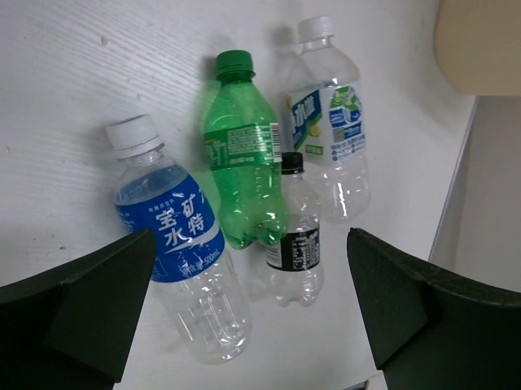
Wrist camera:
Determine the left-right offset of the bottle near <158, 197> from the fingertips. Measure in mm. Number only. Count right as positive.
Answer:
-61
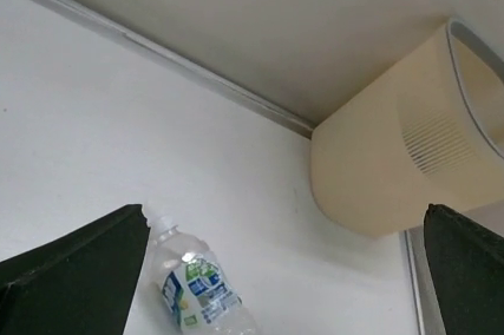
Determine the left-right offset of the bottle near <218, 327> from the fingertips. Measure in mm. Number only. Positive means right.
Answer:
-81
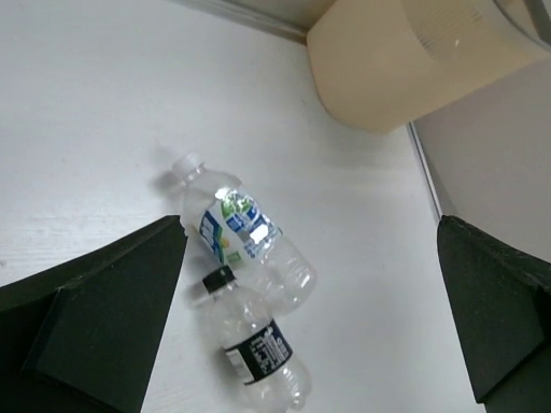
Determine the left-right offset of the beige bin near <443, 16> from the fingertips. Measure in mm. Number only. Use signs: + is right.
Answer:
152
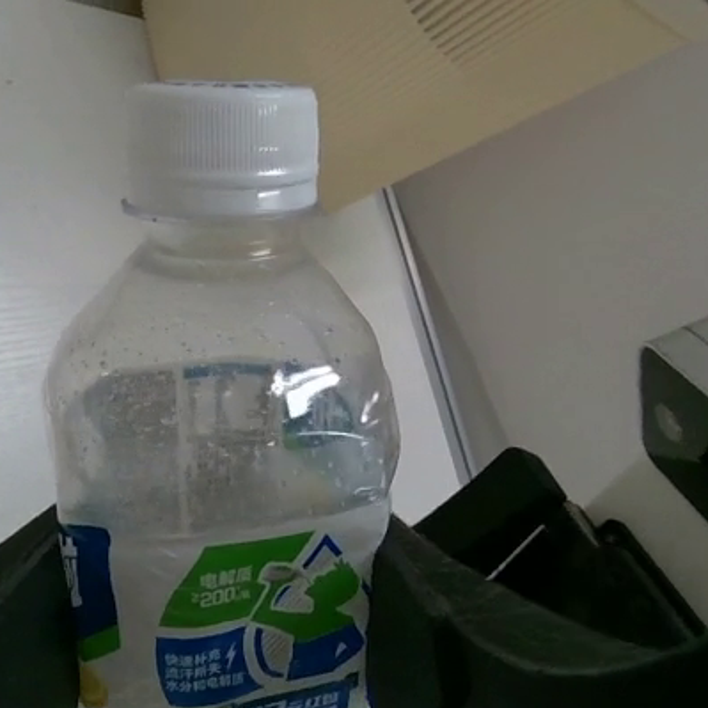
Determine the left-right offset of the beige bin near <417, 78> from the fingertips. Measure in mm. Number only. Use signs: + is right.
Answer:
98
